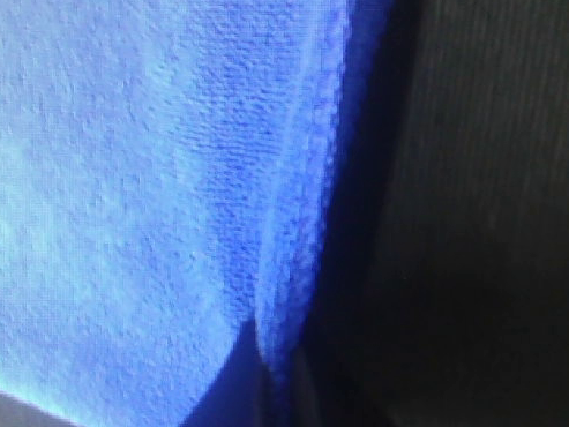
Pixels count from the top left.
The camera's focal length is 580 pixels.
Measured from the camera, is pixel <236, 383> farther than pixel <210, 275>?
no

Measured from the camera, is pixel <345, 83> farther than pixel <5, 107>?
no

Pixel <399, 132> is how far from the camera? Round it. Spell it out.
ten centimetres

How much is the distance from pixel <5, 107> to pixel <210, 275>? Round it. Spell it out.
six centimetres

